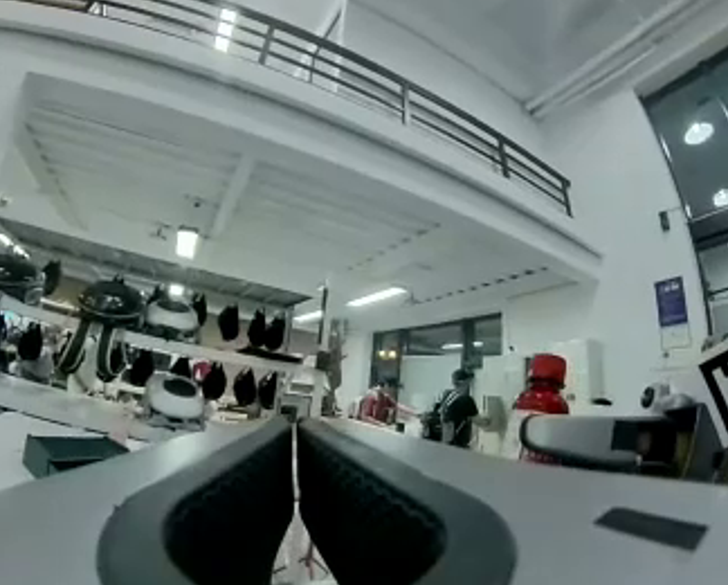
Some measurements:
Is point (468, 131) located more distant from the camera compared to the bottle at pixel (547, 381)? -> Yes.
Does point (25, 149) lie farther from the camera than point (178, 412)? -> Yes.
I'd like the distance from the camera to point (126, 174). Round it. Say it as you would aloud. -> Two hundred fifty-five centimetres.
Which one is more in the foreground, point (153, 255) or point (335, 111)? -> Point (153, 255).
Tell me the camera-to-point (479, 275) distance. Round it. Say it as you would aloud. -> Four hundred sixty-six centimetres.
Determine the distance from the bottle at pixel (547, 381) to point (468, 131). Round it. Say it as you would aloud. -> Three hundred thirty-eight centimetres.
